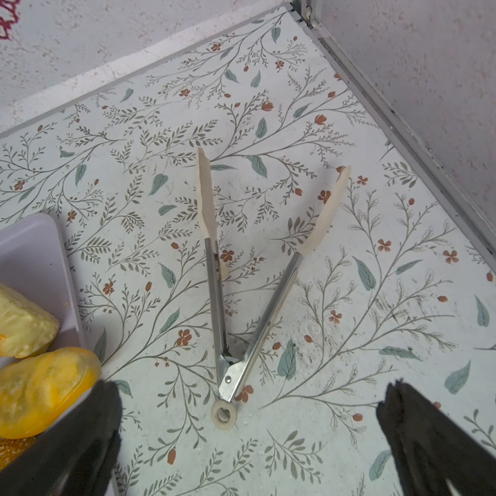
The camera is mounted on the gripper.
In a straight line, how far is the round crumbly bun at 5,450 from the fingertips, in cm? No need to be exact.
~28 centimeters

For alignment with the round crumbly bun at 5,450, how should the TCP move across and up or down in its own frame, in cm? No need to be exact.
21 centimeters left / 17 centimeters down

